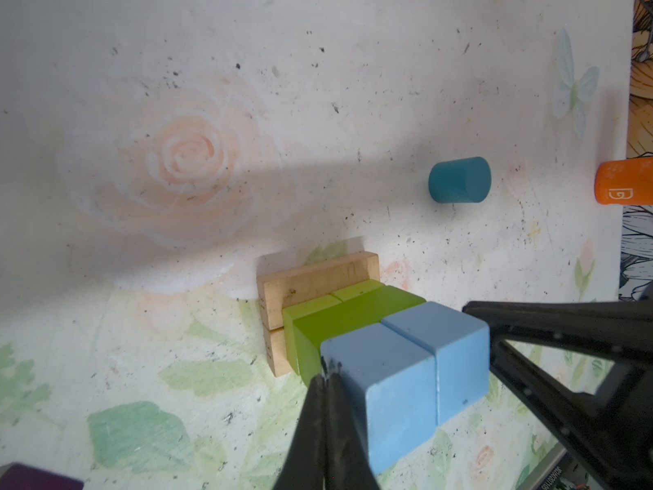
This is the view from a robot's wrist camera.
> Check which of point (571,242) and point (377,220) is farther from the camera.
Point (571,242).
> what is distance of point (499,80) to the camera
Approximately 9.3 inches.
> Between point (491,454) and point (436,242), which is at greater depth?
Point (491,454).
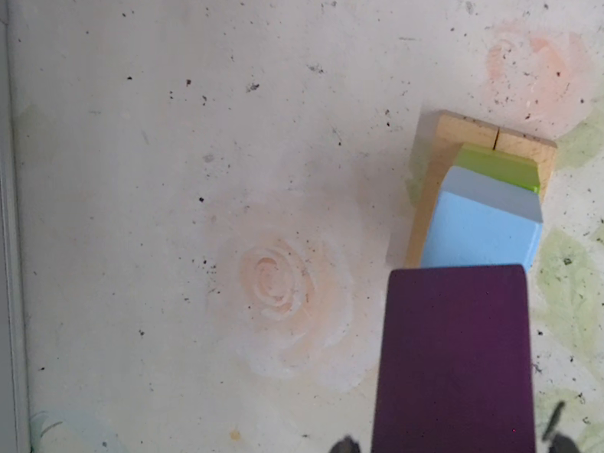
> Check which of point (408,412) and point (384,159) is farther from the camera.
Point (384,159).
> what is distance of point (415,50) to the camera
Approximately 8.3 inches.
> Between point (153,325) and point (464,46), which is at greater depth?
Point (153,325).
